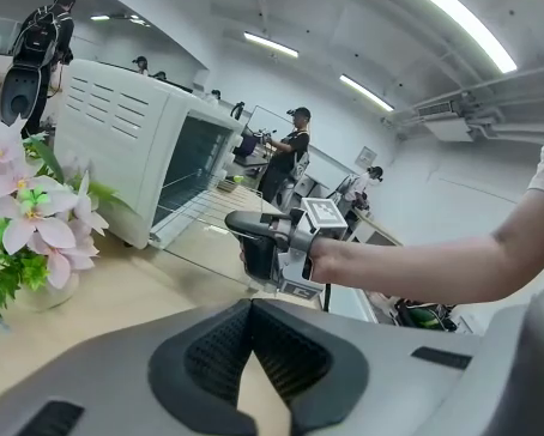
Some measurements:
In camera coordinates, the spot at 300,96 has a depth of 417.6 cm.
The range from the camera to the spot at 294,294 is 26.3 cm.
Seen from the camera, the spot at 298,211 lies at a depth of 28.1 cm.
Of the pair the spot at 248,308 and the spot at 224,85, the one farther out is the spot at 224,85.
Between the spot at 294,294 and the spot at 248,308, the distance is 18.3 cm.
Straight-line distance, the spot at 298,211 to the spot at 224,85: 556.4 cm.
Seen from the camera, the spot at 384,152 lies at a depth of 438.6 cm.
